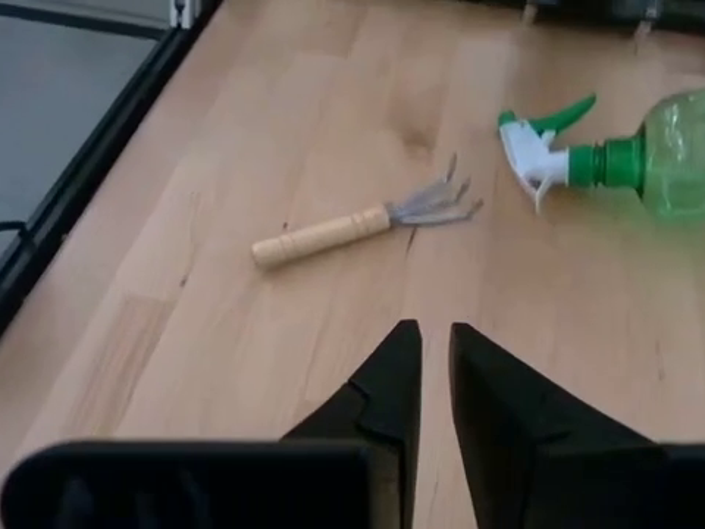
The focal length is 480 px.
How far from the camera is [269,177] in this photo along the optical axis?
0.357 meters

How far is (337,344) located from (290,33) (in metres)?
0.305

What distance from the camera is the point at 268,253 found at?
1.011ft

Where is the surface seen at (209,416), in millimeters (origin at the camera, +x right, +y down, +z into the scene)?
(-79, 84, 272)

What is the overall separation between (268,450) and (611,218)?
0.350 m

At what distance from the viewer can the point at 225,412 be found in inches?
10.76

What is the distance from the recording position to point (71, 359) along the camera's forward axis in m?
0.293

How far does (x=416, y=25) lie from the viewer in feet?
1.451

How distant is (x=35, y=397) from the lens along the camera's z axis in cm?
28.3

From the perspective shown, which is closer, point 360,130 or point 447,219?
point 447,219

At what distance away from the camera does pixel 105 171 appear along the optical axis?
0.372 m

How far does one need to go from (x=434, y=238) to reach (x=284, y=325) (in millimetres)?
115

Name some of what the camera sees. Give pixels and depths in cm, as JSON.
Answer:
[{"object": "pronged rake", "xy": [366, 225], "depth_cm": 31.9}, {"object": "spray bottle", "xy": [661, 147], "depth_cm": 28.3}]

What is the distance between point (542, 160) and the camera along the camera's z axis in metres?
0.329

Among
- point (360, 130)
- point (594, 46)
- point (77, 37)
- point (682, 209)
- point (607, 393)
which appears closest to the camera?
point (607, 393)

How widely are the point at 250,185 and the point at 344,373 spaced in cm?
15.7

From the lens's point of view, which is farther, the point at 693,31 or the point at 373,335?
the point at 693,31

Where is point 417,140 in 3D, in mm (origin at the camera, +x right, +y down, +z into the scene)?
(51, -97, 370)
